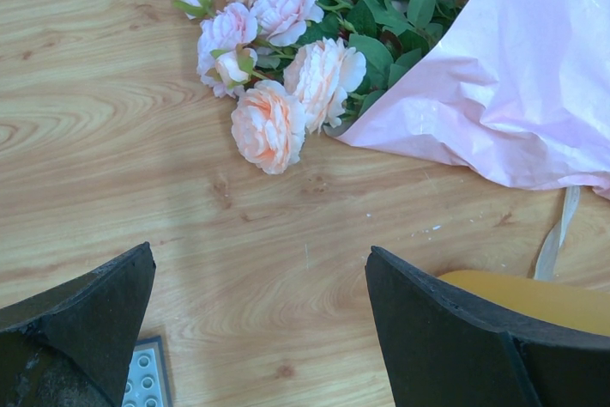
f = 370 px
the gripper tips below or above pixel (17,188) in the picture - below
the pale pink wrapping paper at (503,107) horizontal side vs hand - right
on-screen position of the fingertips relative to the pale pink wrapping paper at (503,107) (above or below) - below
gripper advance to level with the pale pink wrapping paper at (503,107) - 18 cm
